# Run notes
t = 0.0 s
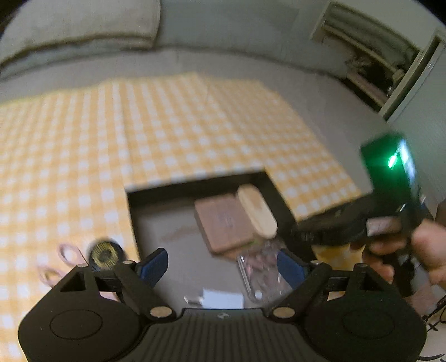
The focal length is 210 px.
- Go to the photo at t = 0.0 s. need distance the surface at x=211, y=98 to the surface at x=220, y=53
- approximately 0.50 meters
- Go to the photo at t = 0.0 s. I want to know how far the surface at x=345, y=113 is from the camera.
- approximately 0.74 meters
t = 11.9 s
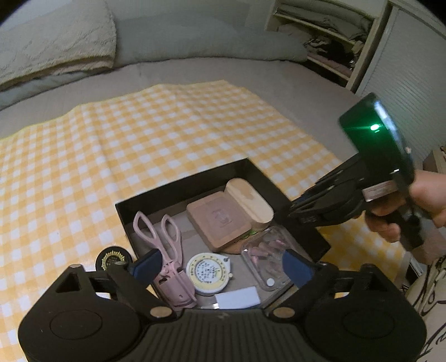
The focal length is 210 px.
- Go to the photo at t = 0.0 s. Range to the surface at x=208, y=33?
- approximately 0.68 meters
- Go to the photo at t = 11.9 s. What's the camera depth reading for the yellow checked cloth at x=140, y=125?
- approximately 0.42 meters
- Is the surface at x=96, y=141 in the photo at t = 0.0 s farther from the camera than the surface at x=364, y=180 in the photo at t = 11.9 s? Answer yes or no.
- yes
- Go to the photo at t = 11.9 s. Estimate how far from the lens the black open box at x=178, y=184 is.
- approximately 0.26 meters
